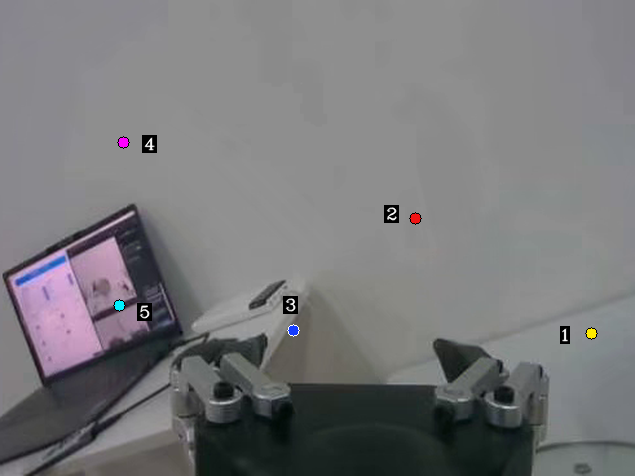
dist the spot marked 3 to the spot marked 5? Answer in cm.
32.3
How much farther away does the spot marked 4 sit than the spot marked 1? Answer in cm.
18.2
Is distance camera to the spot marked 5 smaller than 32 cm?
Nope.
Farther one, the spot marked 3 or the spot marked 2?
spot marked 3
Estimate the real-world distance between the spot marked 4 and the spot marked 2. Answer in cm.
51.5
